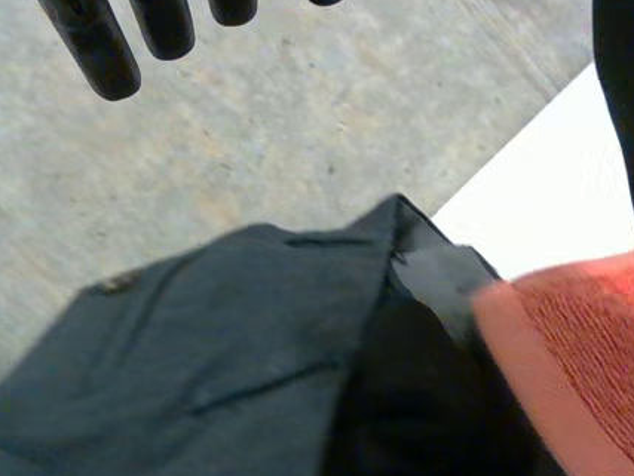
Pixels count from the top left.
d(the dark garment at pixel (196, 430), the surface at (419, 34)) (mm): 459
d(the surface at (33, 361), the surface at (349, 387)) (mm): 146
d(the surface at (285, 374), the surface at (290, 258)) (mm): 108
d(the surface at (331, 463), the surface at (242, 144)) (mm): 421
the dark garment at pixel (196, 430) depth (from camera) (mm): 167
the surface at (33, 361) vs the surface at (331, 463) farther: surface at (33, 361)
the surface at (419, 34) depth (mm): 534
